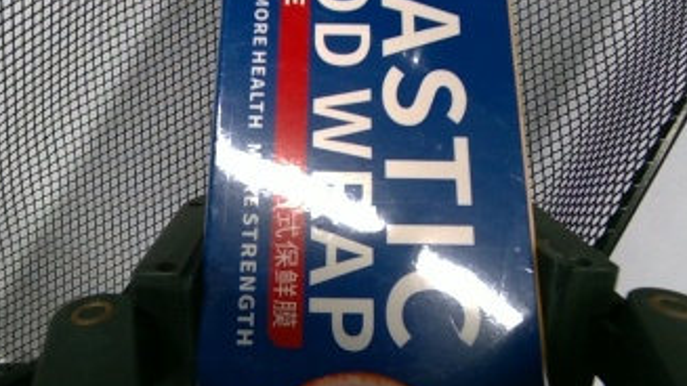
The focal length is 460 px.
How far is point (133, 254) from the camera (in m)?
0.183
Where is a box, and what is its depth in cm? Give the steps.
Position in the image: (375, 147)
Edges: (209, 188), (528, 188)
Apparent size = 528 - 209 = 319 px
True size ≈ 4.4 cm
Depth = focal length * true size / apparent size = 460 * 4.4 / 319 = 6.3 cm
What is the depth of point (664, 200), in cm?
16.6
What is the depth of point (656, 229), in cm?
16.6
